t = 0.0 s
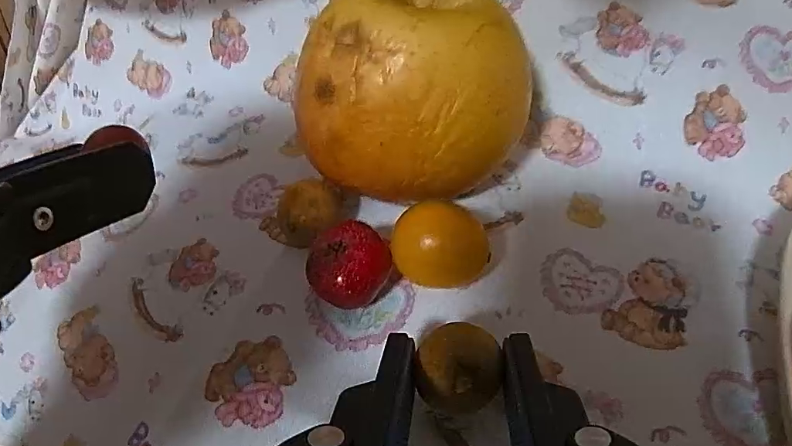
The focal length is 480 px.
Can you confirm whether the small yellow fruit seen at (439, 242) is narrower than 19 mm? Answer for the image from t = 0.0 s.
no
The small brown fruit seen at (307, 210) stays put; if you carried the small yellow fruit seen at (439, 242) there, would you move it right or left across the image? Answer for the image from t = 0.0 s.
left
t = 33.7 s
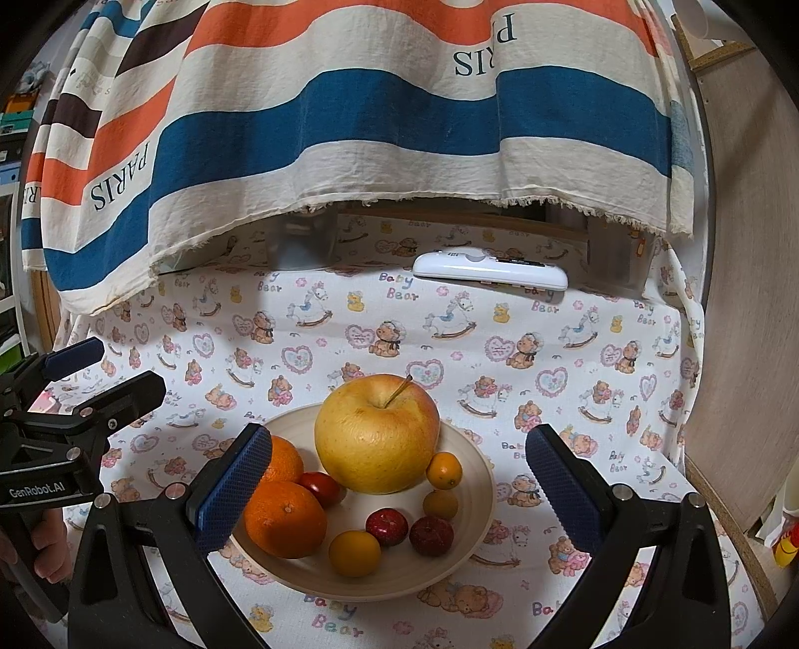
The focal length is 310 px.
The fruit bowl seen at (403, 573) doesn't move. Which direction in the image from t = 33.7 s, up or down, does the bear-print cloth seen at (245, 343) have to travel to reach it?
down
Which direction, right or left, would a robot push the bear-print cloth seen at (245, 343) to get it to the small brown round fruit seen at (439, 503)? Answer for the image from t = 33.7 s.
right
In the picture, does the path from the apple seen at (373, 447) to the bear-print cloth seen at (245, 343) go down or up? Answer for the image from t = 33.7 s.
up
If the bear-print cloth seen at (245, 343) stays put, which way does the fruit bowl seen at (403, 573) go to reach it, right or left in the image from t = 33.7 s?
left
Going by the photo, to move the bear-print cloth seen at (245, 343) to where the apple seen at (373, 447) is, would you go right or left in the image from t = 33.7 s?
right
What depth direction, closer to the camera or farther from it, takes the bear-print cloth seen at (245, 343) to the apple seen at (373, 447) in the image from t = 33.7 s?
closer
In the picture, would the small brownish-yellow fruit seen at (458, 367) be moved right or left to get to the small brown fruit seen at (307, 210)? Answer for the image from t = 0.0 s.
left
